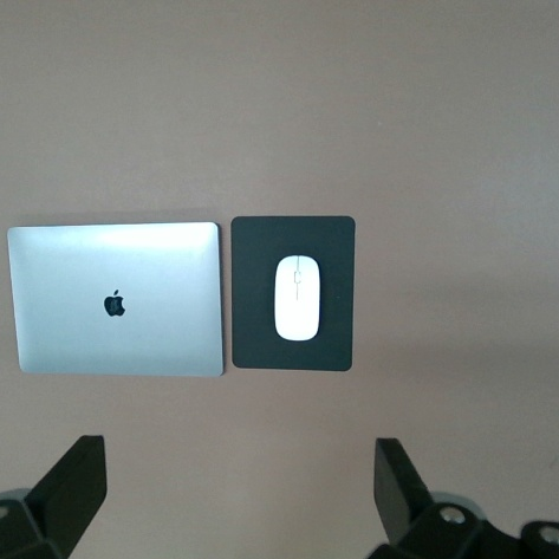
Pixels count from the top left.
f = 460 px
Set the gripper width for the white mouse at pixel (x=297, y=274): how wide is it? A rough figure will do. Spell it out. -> Fifty-nine millimetres
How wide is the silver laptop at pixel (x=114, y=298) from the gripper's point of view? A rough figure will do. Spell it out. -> Two hundred ten millimetres
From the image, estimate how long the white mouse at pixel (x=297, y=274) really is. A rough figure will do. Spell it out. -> One hundred twelve millimetres
